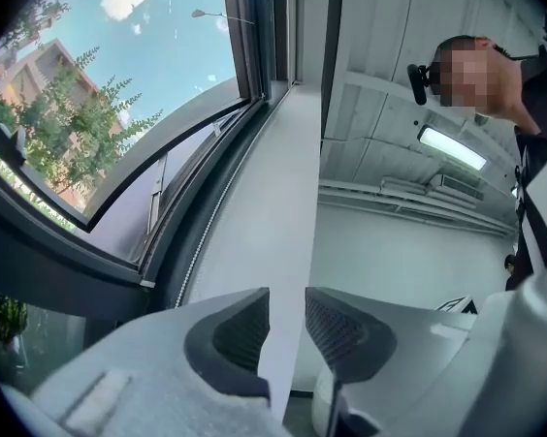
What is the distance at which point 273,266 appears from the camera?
10.47 inches

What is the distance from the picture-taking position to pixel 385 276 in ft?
5.070

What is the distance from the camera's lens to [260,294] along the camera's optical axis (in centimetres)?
9.1

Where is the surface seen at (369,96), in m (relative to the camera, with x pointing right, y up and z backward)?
(0.913, 1.200, -1.009)

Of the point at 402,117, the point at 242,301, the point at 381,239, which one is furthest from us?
the point at 381,239

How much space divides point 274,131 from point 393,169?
6.419ft

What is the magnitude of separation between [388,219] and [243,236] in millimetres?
2406

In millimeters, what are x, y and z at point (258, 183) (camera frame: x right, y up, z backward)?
(-39, 91, -375)

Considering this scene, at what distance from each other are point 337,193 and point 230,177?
1.746 metres

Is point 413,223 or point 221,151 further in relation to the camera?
point 413,223

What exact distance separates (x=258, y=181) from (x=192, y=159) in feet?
0.694

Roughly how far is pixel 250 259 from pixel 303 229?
122 millimetres

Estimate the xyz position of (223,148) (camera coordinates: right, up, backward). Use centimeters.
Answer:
(-13.7, 19.0, -36.9)

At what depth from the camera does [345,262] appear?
170.0 centimetres

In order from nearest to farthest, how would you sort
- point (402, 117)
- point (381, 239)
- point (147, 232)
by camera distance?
point (147, 232) → point (402, 117) → point (381, 239)

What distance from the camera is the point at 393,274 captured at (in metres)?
1.535

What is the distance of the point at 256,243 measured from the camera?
293 mm

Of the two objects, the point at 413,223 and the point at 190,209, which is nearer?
the point at 190,209

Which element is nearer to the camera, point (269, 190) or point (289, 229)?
point (289, 229)

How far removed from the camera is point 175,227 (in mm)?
256

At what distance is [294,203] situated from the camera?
13.07 inches

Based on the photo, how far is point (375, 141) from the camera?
1378 millimetres

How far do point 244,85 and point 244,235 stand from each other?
0.598m
